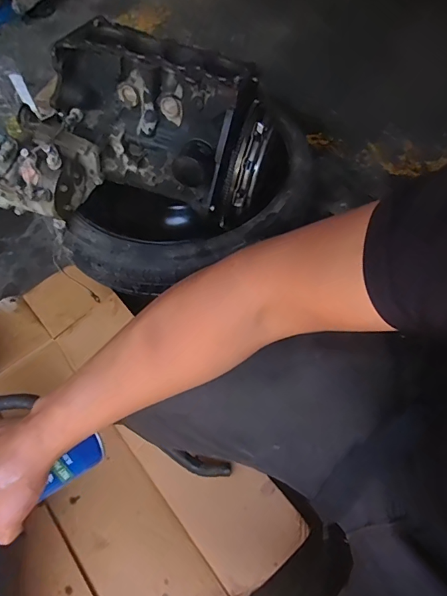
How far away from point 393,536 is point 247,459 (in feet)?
0.536

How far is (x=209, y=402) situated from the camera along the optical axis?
1.556 feet

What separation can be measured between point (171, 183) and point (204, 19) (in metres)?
1.202

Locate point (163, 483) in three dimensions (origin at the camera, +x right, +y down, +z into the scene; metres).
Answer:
(-0.105, 0.324, 0.731)

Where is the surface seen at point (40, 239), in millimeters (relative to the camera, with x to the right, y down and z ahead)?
(-458, -146, 1047)

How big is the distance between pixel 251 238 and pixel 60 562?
660 mm

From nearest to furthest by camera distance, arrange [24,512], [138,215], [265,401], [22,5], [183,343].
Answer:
[183,343] → [24,512] → [265,401] → [138,215] → [22,5]

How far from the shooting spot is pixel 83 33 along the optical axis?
82.8cm

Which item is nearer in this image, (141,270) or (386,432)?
(386,432)

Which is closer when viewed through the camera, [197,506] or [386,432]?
[386,432]

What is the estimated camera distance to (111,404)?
1.167 feet

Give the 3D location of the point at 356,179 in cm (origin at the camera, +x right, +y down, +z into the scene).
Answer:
(35.2, -31.1, 110.3)

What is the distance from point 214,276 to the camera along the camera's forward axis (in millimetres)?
305

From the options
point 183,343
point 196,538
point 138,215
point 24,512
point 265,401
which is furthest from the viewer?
point 138,215

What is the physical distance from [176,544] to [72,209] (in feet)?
2.147

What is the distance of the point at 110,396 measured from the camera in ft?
1.160

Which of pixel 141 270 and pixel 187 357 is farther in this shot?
pixel 141 270

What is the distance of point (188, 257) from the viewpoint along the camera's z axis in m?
0.824

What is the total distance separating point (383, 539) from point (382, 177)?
958 mm

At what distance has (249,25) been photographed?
155.2 cm

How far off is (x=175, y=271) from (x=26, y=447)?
49.7 cm

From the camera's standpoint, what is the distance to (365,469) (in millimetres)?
428

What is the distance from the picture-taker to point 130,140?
87.7 cm
